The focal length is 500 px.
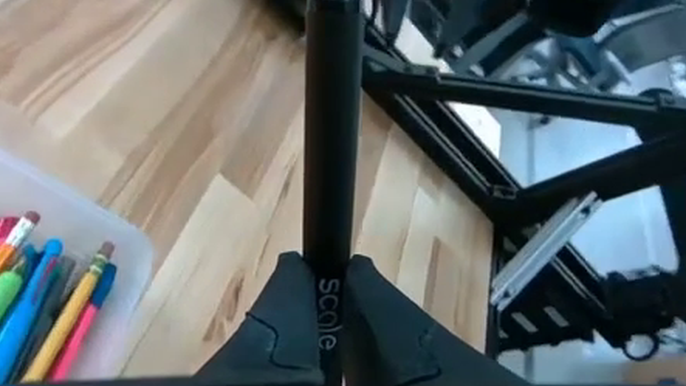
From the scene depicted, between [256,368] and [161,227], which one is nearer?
[256,368]

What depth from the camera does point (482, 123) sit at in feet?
2.254

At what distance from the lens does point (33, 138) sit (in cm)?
25.9

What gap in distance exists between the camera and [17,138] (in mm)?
254

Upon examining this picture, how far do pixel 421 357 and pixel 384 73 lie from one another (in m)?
0.464

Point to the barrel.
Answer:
(329,320)

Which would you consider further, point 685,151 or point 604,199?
point 604,199

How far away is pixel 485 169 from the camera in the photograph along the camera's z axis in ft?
2.000

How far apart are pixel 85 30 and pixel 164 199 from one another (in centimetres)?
12.3

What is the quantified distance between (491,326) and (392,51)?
0.302 meters

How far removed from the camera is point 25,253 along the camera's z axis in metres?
0.223

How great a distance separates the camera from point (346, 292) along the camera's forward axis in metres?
0.092

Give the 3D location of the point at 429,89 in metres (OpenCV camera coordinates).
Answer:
(0.084, -0.103, 0.510)

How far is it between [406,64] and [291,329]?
47.4 cm

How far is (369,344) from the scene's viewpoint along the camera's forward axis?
3.00 inches

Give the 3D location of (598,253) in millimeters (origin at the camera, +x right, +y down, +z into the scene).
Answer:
(393, 94, 819)

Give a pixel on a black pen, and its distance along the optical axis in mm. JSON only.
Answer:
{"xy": [332, 115], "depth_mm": 87}

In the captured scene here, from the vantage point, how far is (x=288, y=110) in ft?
1.387

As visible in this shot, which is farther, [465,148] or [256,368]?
[465,148]
